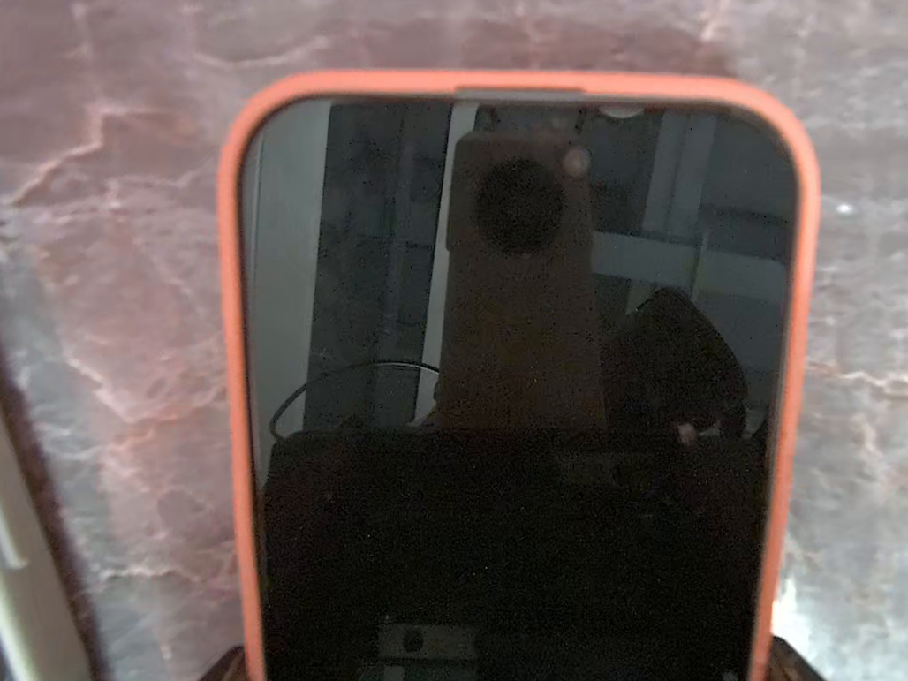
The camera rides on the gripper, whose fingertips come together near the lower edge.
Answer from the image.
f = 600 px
1. What is the Euclidean distance from the gripper fingertips to the phone at (520,256), in cm?
6.2 centimetres
